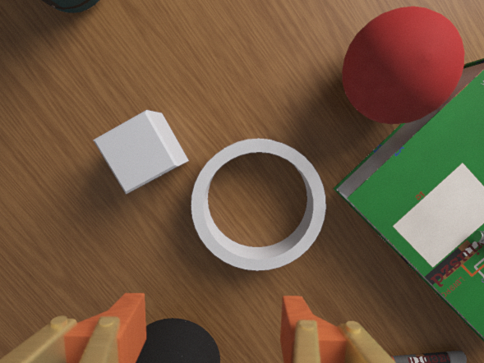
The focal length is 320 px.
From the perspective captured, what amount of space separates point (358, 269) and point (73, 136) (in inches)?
9.45

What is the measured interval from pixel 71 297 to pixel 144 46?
0.203 meters

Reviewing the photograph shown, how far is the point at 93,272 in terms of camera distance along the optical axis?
25.7 centimetres

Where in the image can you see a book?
(449,197)

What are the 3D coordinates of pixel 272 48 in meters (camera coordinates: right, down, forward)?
(0.022, -0.093, 0.228)

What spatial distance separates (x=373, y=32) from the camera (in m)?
0.177

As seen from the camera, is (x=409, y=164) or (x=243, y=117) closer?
(x=409, y=164)

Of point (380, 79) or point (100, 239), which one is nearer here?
point (380, 79)

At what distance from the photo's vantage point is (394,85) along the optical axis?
173mm

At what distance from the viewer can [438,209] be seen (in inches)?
8.17

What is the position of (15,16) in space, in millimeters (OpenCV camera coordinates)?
(-157, -114, 228)

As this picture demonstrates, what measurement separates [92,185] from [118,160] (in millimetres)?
58

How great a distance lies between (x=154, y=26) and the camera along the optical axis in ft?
0.746

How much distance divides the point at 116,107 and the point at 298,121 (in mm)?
133

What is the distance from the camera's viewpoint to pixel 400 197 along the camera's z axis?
0.678 feet

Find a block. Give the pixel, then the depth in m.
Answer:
[141,149], 0.202 m

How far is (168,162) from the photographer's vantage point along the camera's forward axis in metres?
0.203

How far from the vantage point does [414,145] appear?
0.202 metres

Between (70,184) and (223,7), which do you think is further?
(70,184)

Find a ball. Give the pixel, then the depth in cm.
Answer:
(402,65), 16.7 cm
